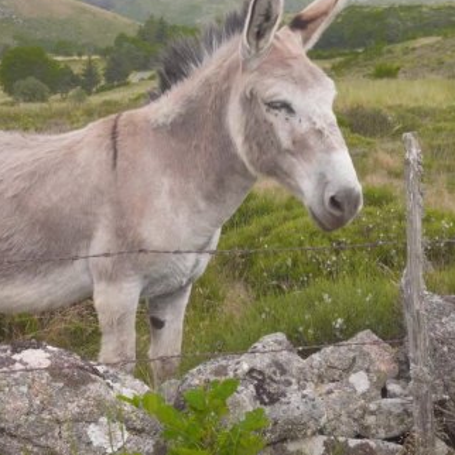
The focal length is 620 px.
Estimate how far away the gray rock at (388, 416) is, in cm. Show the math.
Opposite edges: (359, 422), (412, 422)
True span ≈ 26.0 cm
Span in the image = 412 − 359 = 53 px
Distance = focal length × true span / span in the image = 620 × 26.0 / 53 = 304.2 cm
